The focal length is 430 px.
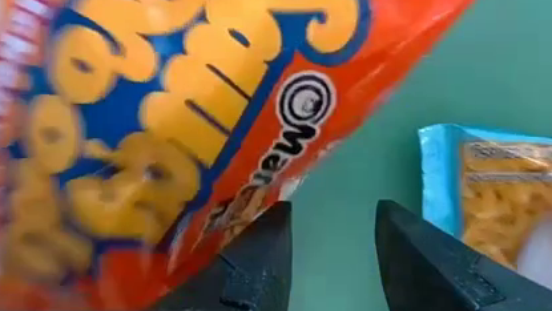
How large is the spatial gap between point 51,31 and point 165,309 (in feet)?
0.200

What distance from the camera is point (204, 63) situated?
84 millimetres

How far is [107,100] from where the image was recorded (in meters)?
0.088

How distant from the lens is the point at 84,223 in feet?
0.310

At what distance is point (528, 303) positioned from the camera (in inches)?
2.32

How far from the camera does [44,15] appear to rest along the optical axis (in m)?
0.089

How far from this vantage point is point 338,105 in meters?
0.089

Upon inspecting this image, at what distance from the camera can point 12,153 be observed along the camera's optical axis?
0.310ft

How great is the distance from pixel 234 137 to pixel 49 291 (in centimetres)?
5.7

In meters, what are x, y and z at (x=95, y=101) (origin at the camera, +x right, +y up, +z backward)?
(-0.036, 0.011, -0.088)

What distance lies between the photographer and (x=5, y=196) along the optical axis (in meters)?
0.097

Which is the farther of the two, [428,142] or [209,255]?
[428,142]

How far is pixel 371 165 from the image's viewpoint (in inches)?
5.64

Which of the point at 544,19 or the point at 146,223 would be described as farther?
the point at 544,19

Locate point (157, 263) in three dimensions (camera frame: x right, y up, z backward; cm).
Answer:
(-2.6, -2.4, -9.8)

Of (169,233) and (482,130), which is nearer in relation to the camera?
(169,233)

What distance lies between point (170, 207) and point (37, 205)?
29mm

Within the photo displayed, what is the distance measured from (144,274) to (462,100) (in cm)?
10.7

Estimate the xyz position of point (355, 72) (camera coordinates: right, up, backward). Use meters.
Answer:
(0.016, 0.017, -0.086)

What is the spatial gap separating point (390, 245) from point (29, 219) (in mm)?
78

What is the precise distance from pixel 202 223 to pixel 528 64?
0.112 meters
